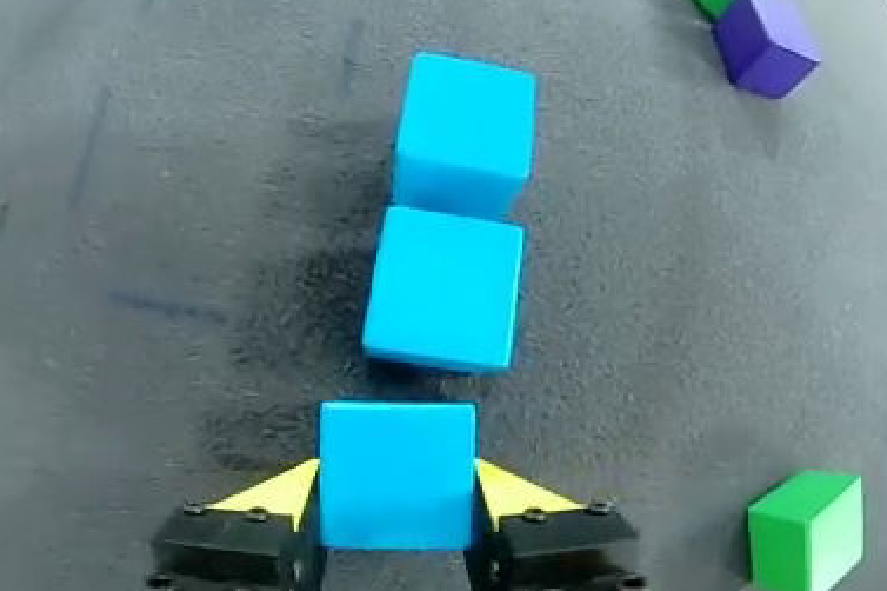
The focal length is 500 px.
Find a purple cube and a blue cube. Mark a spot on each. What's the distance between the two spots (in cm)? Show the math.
Purple cube: at (765, 43), depth ≈ 12.6 cm
Blue cube: at (462, 156), depth ≈ 10.7 cm
Offset in the image plane ≈ 13.2 cm
Depth offset = 12.6 - 10.7 = 1.9 cm
Distance = √(offset in the image plane² + depth offset²) = √(13.2² + 1.9²) = 13.3 cm
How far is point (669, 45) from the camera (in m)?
0.15
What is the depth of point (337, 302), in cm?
12.9
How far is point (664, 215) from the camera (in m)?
0.14
